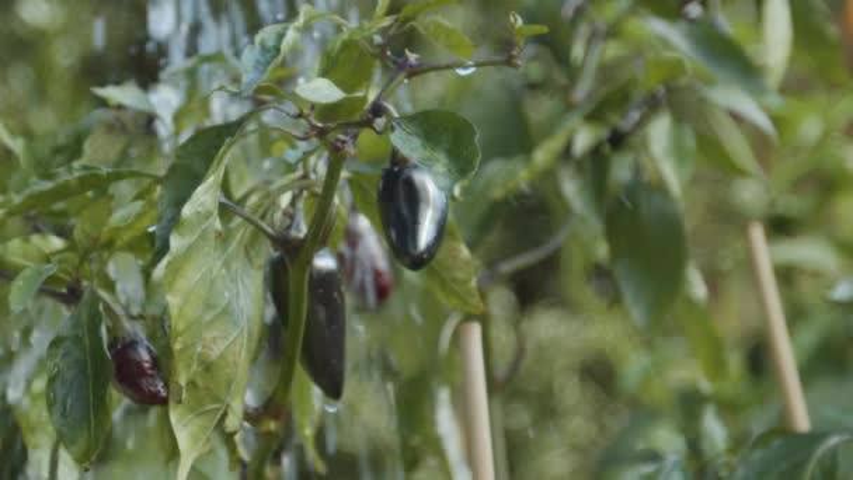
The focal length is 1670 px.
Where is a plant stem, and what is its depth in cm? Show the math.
Position in the image: (302, 275)
Edge pixels: (277, 399), (333, 149)
Size in pixels = sqrt((333 - 277)^2 + (399 - 149)^2) = 256 px
Real size ≈ 9.9 cm
Depth = focal length * real size / size in pixels = 1670 * 9.9 / 256 = 64.6 cm
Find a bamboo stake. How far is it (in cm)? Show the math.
Position in the image: (779, 334)
Edge pixels: (754, 222), (801, 430)
Size in pixels = sqrt((801 - 754)^2 + (430 - 222)^2) = 213 px
Real size ≈ 12.3 cm
Depth = focal length * real size / size in pixels = 1670 * 12.3 / 213 = 96.4 cm
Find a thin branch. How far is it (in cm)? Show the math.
Position in the image: (463, 65)
Edge pixels: (406, 70), (518, 59)
Size in pixels = sqrt((518 - 406)^2 + (70 - 59)^2) = 113 px
Real size ≈ 4.1 cm
Depth = focal length * real size / size in pixels = 1670 * 4.1 / 113 = 60.6 cm
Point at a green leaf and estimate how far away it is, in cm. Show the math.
Position in the image: (80, 382)
Edge pixels: (80, 463), (87, 289)
Size in pixels = sqrt((87 - 80)^2 + (463 - 289)^2) = 174 px
Real size ≈ 6.5 cm
Depth = focal length * real size / size in pixels = 1670 * 6.5 / 174 = 62.4 cm
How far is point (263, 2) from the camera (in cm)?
110.8
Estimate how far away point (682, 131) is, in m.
0.92
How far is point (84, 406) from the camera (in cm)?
62.1
